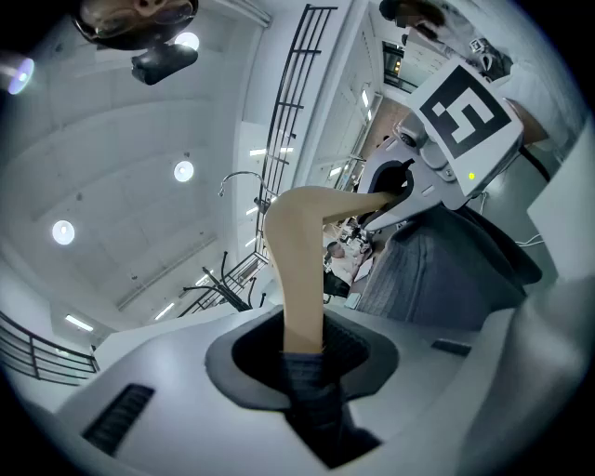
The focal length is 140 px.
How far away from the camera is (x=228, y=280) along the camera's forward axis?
472.9 centimetres

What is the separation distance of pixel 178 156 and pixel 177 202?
135.0 centimetres

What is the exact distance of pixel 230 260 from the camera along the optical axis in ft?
20.011

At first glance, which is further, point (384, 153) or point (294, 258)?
point (384, 153)

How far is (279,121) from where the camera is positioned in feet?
9.497

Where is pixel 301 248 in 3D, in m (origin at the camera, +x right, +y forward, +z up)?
(0.003, 0.103, -0.009)

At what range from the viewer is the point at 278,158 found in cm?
348.5

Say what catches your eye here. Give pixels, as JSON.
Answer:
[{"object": "garment", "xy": [437, 271]}]

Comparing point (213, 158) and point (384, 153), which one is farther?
point (213, 158)

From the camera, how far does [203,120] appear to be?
2693 millimetres

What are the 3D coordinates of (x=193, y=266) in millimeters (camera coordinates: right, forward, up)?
(-4185, 4836, -1202)

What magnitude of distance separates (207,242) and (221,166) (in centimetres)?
305.8

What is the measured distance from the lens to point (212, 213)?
4.734m

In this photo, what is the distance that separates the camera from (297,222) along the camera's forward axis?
10.9cm

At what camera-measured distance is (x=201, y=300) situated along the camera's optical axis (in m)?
4.049

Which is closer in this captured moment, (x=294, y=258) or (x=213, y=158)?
(x=294, y=258)

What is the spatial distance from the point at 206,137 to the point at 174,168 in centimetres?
136.8

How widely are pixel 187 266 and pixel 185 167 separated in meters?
3.734
